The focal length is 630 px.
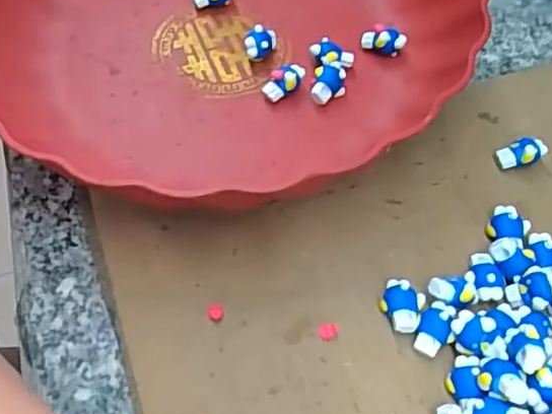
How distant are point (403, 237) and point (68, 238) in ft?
0.48

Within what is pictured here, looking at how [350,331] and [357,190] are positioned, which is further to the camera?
[357,190]

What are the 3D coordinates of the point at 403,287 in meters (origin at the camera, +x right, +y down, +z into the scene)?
(0.051, 0.033, 0.252)

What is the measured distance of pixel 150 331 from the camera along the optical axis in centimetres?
25.1

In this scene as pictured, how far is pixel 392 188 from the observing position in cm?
28.8

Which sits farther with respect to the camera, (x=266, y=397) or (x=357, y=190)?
(x=357, y=190)

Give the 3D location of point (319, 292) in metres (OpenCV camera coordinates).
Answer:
(0.018, 0.036, 0.261)

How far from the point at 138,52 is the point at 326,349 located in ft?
0.59

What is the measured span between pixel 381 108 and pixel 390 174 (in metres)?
0.04

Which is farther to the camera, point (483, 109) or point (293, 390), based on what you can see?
point (483, 109)

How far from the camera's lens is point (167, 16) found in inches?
13.50

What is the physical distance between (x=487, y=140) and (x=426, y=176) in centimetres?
3.9

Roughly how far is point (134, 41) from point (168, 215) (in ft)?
0.35

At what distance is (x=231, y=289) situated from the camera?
0.26 meters

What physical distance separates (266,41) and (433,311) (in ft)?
0.52

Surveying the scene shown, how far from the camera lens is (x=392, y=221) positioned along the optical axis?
28.1cm

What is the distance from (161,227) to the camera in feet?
0.90

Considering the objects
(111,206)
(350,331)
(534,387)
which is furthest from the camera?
(111,206)

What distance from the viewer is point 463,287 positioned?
0.25 m

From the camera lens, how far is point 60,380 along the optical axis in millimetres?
242

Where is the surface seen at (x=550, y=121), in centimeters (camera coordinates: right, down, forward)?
(13.7, -4.3, 31.1)

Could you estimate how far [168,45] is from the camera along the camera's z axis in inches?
13.08

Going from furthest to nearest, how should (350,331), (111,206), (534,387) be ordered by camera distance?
(111,206), (350,331), (534,387)
